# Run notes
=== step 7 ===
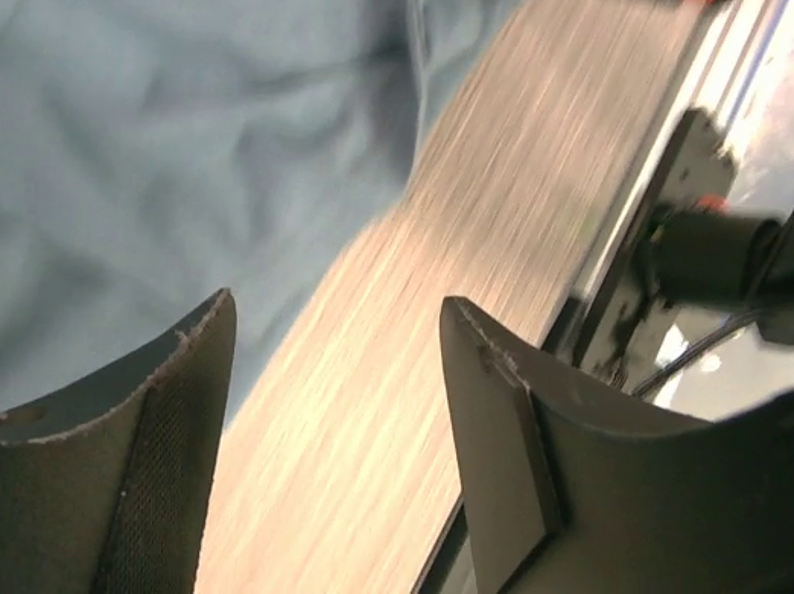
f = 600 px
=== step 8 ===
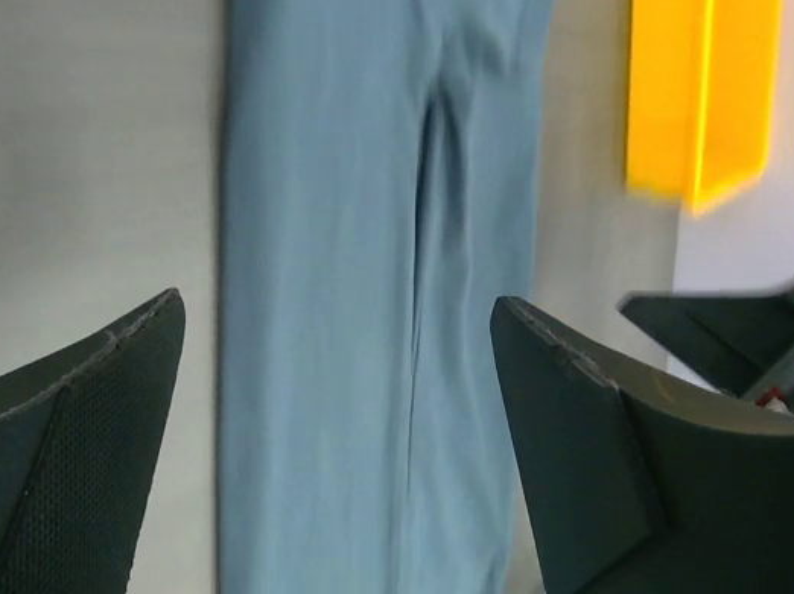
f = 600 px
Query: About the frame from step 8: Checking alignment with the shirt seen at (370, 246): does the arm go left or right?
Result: Right.
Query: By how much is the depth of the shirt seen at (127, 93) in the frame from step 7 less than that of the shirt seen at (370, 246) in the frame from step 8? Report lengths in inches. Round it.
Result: 4 inches.
